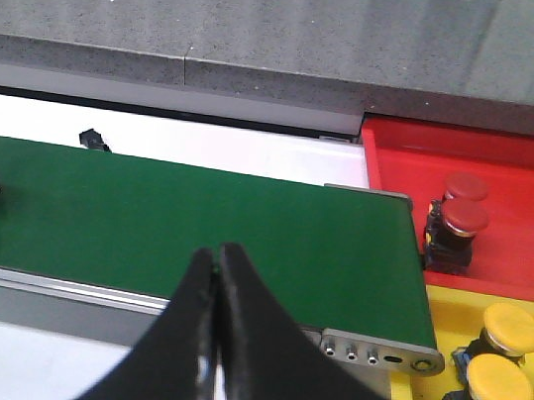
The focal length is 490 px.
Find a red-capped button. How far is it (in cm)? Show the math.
Pixel: (465, 214)
Opposite edges: (443, 215), (487, 215)
Apparent size = 487 - 443 = 44 px
Real size ≈ 3.7 cm
Distance = focal length · real size / apparent size = 490 · 3.7 / 44 = 41.2 cm
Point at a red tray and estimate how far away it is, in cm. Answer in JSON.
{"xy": [411, 154], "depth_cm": 60.4}
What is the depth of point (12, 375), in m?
0.366
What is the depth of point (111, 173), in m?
0.446
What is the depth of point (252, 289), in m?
0.090
